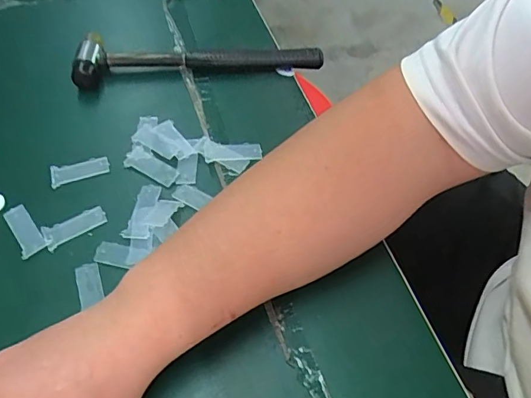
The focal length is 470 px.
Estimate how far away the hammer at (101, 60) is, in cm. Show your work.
Edge pixels: (72, 62), (323, 62)
Real size parallel to the image plane ≈ 24.4 cm
Size in the image = 323 − 72 = 251 px
Distance from the camera = focal length × real size / size in the image = 470 × 24.4 / 251 = 45.7 cm
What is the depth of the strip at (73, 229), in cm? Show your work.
Edge pixels: (44, 239), (106, 217)
Real size parallel to the image plane ≈ 5.1 cm
Size in the image = √((106 − 44)² + (239 − 217)²) = 66 px
Distance from the camera = focal length × real size / size in the image = 470 × 5.1 / 66 = 36.3 cm
